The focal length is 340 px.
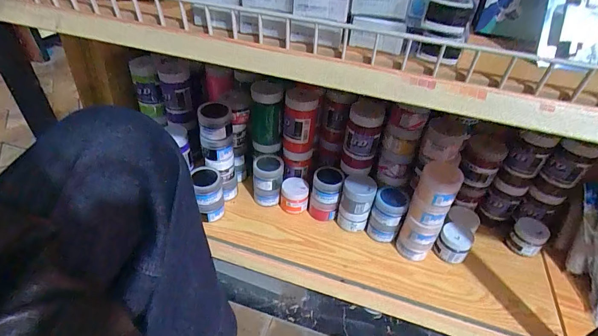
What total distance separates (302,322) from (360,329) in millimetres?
111

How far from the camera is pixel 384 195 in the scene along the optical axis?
23.73 inches

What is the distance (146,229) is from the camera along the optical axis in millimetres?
313

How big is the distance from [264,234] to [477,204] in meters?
0.420

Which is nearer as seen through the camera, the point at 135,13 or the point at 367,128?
the point at 135,13

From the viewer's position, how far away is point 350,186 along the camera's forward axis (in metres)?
0.618

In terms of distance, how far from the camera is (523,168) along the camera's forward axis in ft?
1.933

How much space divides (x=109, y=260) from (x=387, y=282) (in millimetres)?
448

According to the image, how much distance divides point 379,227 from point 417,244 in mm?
73

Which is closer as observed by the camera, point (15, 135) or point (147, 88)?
point (147, 88)

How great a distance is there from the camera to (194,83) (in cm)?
68.2

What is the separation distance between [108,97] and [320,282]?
24.26 inches

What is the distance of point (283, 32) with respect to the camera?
0.363 metres

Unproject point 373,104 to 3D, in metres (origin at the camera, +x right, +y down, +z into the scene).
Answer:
(0.120, -0.103, 0.548)

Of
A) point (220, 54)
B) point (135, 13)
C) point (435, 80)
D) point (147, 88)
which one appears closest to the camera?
point (435, 80)

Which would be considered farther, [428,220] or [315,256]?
[315,256]

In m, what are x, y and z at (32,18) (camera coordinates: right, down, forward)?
(-0.341, -0.191, 0.433)

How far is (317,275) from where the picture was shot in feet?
1.977

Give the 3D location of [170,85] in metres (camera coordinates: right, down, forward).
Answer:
(-0.263, -0.170, 0.694)

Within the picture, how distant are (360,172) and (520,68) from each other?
34.6 centimetres

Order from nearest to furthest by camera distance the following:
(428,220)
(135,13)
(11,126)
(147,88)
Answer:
1. (135,13)
2. (428,220)
3. (147,88)
4. (11,126)

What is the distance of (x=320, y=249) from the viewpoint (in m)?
0.633

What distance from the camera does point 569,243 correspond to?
2.029 ft
